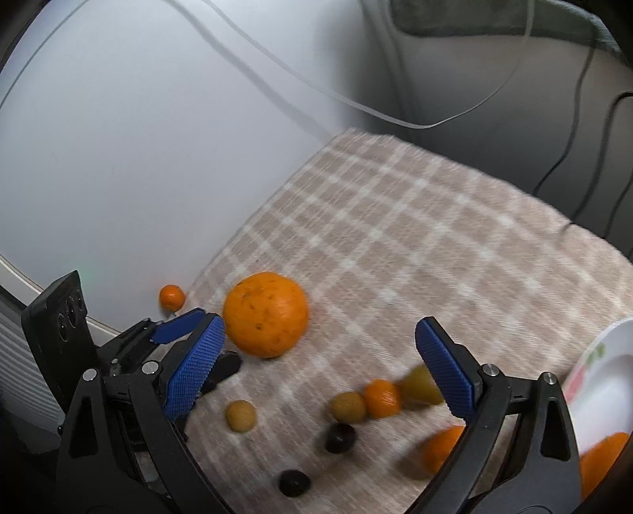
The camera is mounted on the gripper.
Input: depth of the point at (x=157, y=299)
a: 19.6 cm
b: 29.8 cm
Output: b: 29.8 cm
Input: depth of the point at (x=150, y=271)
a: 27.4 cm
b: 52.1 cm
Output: a: 27.4 cm
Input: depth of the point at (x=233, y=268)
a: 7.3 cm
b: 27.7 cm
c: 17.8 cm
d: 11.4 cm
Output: b: 27.7 cm
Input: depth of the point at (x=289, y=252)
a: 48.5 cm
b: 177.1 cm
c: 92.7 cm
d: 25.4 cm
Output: d: 25.4 cm
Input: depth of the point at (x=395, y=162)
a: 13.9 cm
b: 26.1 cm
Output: b: 26.1 cm
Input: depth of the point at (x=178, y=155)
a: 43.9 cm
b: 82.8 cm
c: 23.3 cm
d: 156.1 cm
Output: c: 23.3 cm
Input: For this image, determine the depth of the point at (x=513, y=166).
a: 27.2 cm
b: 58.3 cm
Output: a: 27.2 cm
